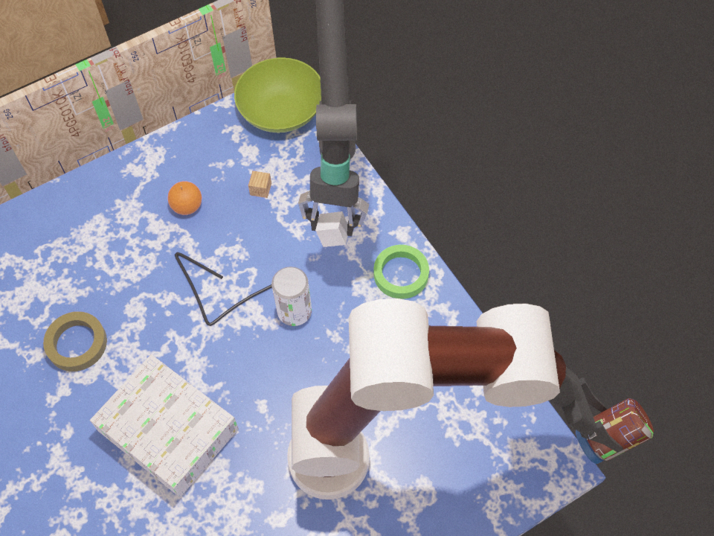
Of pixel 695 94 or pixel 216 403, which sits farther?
pixel 695 94

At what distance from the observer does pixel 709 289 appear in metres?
2.77

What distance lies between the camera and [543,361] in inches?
52.77

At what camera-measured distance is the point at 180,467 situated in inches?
63.65

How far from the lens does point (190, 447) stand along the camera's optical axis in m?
1.63

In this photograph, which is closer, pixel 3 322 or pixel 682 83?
pixel 3 322

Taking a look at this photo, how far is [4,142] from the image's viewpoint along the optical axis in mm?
1997

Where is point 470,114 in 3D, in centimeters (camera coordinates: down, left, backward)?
(-49.6, -36.6, -308.3)

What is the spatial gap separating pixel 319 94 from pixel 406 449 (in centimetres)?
77.9

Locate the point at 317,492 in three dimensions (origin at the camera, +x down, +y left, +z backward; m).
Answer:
(0.381, 0.068, -1.621)

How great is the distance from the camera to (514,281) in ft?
9.16

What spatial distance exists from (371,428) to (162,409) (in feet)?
1.21

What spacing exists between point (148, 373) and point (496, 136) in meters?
1.68

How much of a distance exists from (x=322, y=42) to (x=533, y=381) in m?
0.63

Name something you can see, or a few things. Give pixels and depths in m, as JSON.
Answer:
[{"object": "jar", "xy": [620, 428], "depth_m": 1.550}, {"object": "bowl", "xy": [278, 94], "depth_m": 2.062}]

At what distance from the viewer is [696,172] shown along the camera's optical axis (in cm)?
296.4

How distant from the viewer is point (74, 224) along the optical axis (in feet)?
6.30

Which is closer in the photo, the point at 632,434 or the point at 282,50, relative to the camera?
the point at 632,434
